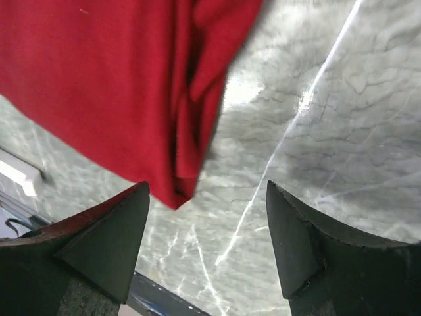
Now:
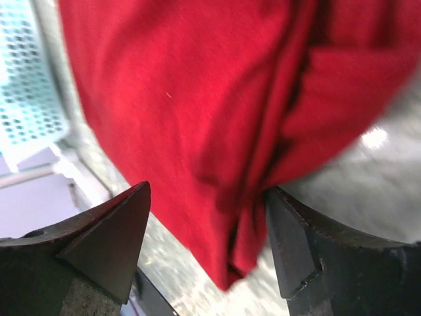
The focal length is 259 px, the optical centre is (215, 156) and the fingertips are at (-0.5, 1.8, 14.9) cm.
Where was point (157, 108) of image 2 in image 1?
[75, 30]
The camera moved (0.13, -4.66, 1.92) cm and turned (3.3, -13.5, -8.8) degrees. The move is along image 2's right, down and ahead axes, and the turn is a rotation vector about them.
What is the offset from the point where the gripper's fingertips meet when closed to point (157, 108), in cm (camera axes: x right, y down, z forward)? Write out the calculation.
Match in image 1: (75, 30)
Lens distortion: small
Corrected for the turn = (75, 30) rotated by (-3.3, 13.5, 8.8) degrees = (165, 44)
Disparity in y = 44 - 108 = -64 px
Pixels from centre = 44 - 156 = -112 px
Depth = (focal length × move down - pixels from centre × move ahead) / disparity = (259 × (-4.66) - (-112) × 1.92) / (-64) = (-1206.94 - (-215.04)) / (-64) = -991.9 / (-64) = 15.5 cm
Right of the camera = (x - centre x) × depth / focal length = (157 - 215) × 15.5 / 259 = -3.5 cm
Down from the camera = (y - centre y) × depth / focal length = (108 - 156) × 15.5 / 259 = -2.9 cm
From the fingertips = (right, down, depth) - fingertips = (-3.5, -2.9, 15.5) - (-0.5, 1.8, 14.9) = (-3.0, -4.7, 0.6) cm
Is that point where the fingertips would close? no
